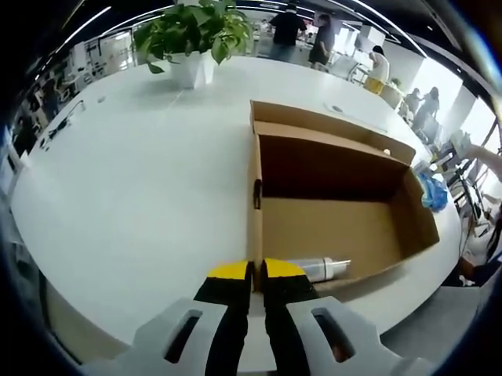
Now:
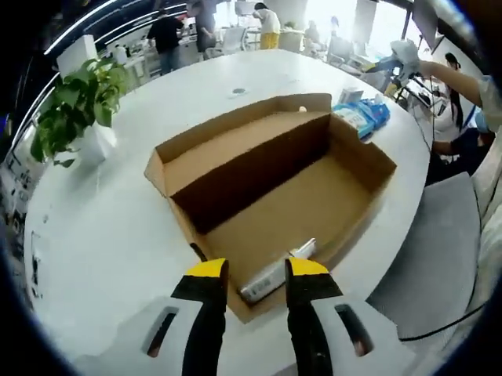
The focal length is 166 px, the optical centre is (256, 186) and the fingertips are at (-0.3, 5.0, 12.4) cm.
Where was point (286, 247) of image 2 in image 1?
[323, 253]
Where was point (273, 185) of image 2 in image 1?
[335, 197]
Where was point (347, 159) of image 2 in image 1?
[399, 217]
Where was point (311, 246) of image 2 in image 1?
[343, 266]
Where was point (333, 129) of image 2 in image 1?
[404, 181]
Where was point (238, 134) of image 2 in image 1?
[328, 137]
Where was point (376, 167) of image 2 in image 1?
[421, 233]
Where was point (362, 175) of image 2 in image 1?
[404, 238]
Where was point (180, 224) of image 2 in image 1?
[255, 162]
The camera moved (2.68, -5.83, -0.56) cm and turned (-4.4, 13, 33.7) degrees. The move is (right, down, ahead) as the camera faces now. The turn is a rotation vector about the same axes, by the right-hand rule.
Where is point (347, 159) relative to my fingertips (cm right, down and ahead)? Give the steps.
Same point in image 1: (399, 217)
Lens distortion: too large to triangulate
Depth by eye ≈ 27.8 cm
Right of the camera ≈ 17.2 cm
Down from the camera ≈ -5.1 cm
From the fingertips = (right, down, depth) - fingertips = (17.2, -5.1, 27.8) - (-0.3, 5.0, 12.4) = (17.5, -10.1, 15.4) cm
If I closed now, would that point be between the fingertips? no
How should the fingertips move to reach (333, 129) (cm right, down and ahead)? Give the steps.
Same point in image 1: (404, 181)
Lens distortion: too large to triangulate
Depth by eye ≈ 26.9 cm
Right of the camera ≈ 14.1 cm
Down from the camera ≈ -10.5 cm
From the fingertips = (right, down, depth) - fingertips = (14.1, -10.5, 26.9) - (-0.3, 5.0, 12.4) = (14.4, -15.5, 14.5) cm
If I closed now, would that point be between the fingertips? no
